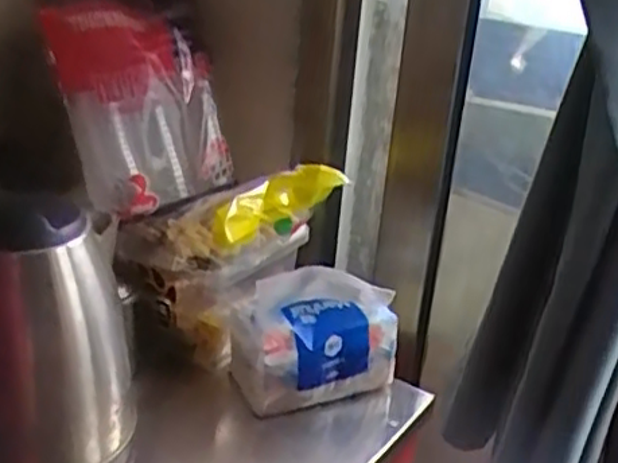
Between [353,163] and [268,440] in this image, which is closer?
[268,440]

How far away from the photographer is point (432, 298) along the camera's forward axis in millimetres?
839

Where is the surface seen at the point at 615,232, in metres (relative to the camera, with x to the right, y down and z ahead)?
(0.208, 0.000, 0.537)

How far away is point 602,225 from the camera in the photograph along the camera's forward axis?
0.559 metres

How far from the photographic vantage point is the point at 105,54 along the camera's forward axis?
0.750 metres

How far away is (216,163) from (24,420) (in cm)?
37.5

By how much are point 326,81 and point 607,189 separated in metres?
0.359

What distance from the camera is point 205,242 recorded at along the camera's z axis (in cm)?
77.7

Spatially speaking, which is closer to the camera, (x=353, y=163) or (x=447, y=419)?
(x=447, y=419)

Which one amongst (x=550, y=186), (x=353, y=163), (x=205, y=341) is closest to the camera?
(x=550, y=186)

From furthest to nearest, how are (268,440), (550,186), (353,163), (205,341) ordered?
(353,163) > (205,341) > (268,440) > (550,186)

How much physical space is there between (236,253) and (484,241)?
0.273 metres

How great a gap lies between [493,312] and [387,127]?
0.303 metres

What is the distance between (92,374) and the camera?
1.942ft

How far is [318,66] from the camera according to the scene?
81.8 cm

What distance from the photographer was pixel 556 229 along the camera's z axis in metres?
0.611

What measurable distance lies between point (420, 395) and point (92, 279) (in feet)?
1.207

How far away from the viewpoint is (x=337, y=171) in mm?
818

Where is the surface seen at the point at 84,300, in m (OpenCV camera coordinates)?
(-0.164, 0.051, 0.584)

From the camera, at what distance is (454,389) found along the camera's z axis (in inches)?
31.82

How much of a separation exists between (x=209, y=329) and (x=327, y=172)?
200 millimetres

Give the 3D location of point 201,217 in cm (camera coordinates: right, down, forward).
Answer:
(-10.9, -1.4, 80.4)

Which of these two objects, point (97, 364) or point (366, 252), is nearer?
point (97, 364)
